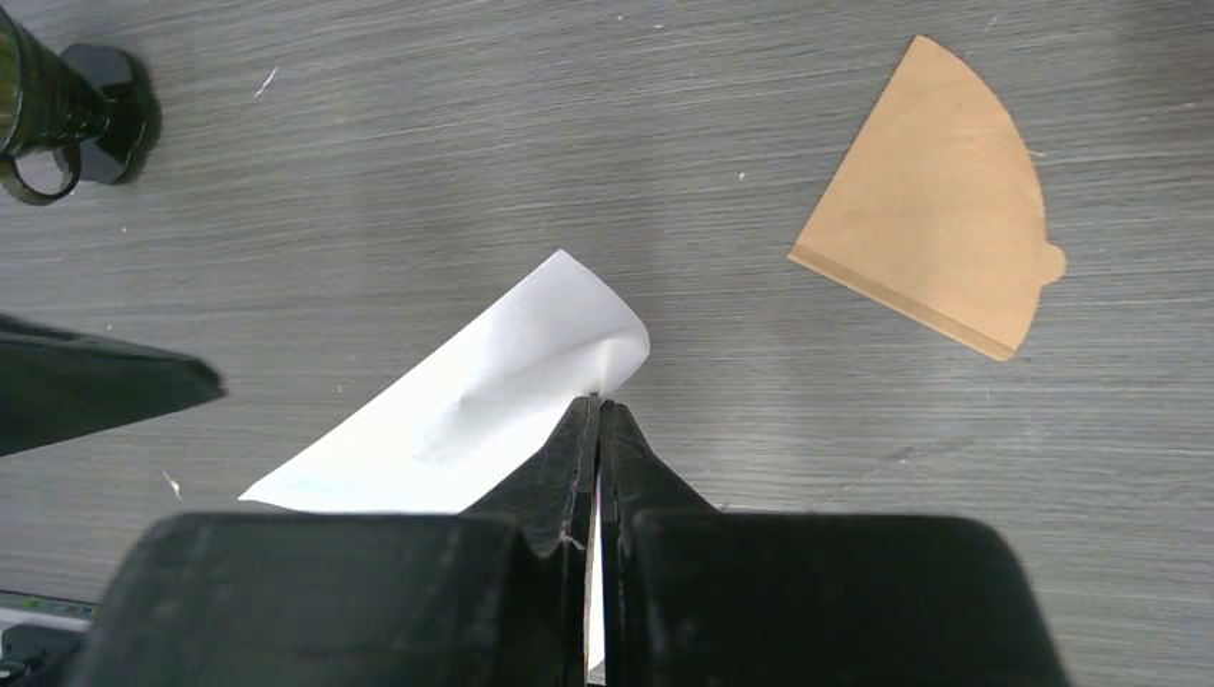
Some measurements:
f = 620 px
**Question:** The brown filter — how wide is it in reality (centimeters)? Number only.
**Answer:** 11.3

